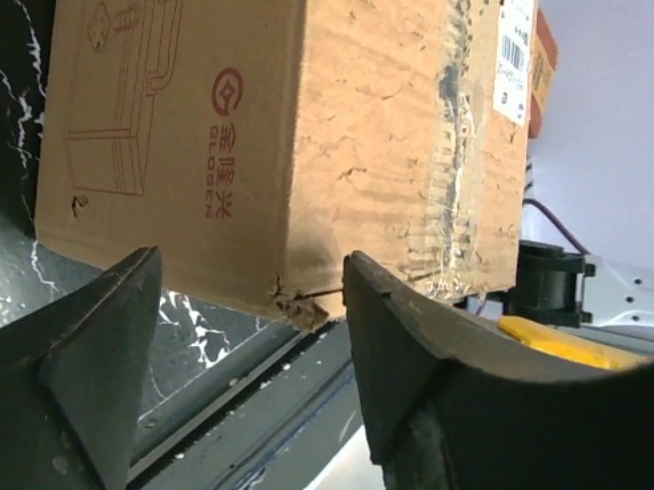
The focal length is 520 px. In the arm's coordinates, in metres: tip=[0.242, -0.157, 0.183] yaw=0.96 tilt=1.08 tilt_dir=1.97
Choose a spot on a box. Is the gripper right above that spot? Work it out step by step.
Box: at (279, 83)
Going straight down, the gripper lands at: (249, 258)
Error right in the image: about 0.003 m
Error up in the image: about 0.050 m
Image right, in the arm's axes = (cos(yaw), sin(yaw)) = (cos(0.96), sin(0.96)) = (0.574, 0.819)
Image up, in the arm's axes = (-sin(yaw), cos(yaw)) = (-0.819, 0.574)
Move = error right * image right + error up * image up = 0.003 * (0.574, 0.819) + 0.050 * (-0.819, 0.574) = (-0.039, 0.031) m
Goal = tip + move = (0.242, -0.157) + (-0.039, 0.031) = (0.203, -0.126) m
Length of the move = sqrt((-0.039)^2 + 0.031^2) = 0.050 m
Lined up (within 0.02 m)? 0.050 >= 0.02, so no
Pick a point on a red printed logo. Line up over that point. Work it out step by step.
Red printed logo: at (229, 80)
Going straight down, the gripper lands at: (249, 258)
Error right in the image: about 0.004 m
Error up in the image: about 0.053 m
Image right, in the arm's axes = (cos(yaw), sin(yaw)) = (cos(0.96), sin(0.96)) = (0.574, 0.819)
Image up, in the arm's axes = (-sin(yaw), cos(yaw)) = (-0.819, 0.574)
Move = error right * image right + error up * image up = 0.004 * (0.574, 0.819) + 0.053 * (-0.819, 0.574) = (-0.041, 0.034) m
Goal = tip + move = (0.242, -0.157) + (-0.041, 0.034) = (0.201, -0.123) m
Length of the move = sqrt((-0.041)^2 + 0.034^2) = 0.053 m
Lined up to begin with (within 0.02 m)? 0.053 >= 0.02, so no
